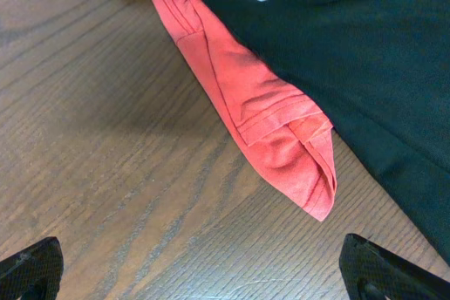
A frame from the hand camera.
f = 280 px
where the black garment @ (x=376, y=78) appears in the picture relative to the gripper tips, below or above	above
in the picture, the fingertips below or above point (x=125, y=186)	below
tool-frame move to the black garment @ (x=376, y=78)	14.0 centimetres to the right / 3.4 centimetres up / 15.8 centimetres forward
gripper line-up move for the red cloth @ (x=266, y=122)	5.1 centimetres to the right / 0.5 centimetres up
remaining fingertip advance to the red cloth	13.6 centimetres
